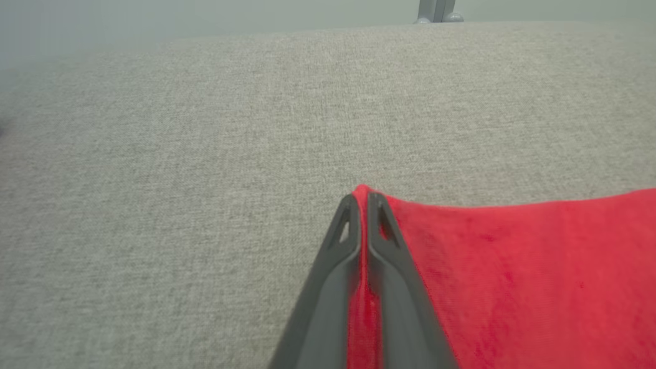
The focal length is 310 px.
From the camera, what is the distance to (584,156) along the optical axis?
0.437 ft

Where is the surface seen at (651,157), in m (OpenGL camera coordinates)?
(0.157, 0.013, -0.129)

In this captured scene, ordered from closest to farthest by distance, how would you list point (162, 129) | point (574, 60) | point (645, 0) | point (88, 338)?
point (88, 338), point (162, 129), point (574, 60), point (645, 0)

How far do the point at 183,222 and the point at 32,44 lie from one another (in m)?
0.65

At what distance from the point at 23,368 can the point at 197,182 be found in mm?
85

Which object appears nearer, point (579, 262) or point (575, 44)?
point (579, 262)

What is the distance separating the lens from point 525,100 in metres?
0.16

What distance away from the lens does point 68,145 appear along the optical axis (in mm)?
169

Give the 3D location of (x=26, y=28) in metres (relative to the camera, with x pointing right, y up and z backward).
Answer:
(-0.499, 0.257, -0.511)

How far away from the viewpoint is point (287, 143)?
0.15 meters

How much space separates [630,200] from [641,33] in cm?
21.4

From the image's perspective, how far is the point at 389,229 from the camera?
8.6cm

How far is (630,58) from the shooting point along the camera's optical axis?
7.44 inches

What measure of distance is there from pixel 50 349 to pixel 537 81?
26.1 centimetres

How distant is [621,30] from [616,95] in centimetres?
12.2

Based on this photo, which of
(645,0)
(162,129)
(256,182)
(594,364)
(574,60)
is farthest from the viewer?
(645,0)

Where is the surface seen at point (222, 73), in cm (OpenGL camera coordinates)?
(-6.9, 7.3, -20.6)

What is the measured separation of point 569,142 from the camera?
139 millimetres

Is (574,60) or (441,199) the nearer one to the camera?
(441,199)

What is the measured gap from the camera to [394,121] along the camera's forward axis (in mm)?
158

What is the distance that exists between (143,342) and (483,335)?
0.11 m

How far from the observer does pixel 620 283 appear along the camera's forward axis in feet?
0.32

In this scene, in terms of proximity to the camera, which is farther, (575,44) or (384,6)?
(384,6)
